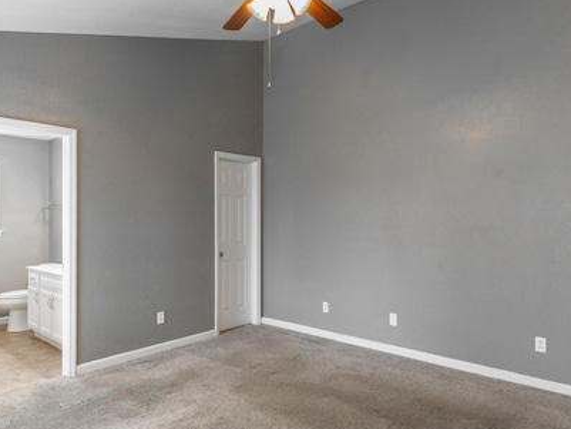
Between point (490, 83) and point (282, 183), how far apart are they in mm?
2425

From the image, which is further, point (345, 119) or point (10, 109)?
point (345, 119)

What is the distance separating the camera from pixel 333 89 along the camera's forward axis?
481cm

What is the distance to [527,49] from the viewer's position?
3605 millimetres

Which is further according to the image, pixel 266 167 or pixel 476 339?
pixel 266 167

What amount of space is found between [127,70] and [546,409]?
4325mm

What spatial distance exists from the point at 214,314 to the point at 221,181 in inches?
58.5

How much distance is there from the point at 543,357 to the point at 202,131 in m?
3.71

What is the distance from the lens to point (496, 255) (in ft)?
12.4

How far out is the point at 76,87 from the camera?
3631mm

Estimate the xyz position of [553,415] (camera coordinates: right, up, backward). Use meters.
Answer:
(1.82, -1.37, -3.11)

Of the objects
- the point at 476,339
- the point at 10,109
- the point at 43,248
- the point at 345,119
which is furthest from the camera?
the point at 43,248

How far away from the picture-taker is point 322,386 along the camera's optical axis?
11.6ft

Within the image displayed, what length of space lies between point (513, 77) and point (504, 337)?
2.12 meters

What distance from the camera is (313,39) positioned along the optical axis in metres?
4.98

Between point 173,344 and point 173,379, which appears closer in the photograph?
point 173,379

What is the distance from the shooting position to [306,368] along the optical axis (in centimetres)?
394

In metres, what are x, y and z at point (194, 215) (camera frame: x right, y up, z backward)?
(-0.97, -0.01, -4.61)

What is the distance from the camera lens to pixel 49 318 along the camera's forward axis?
441cm

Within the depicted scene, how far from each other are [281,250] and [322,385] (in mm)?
2004

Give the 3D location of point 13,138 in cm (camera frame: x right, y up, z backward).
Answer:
(-350, 97, -547)

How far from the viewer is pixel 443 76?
13.3ft

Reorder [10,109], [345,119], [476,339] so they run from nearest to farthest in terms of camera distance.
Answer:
[10,109] < [476,339] < [345,119]
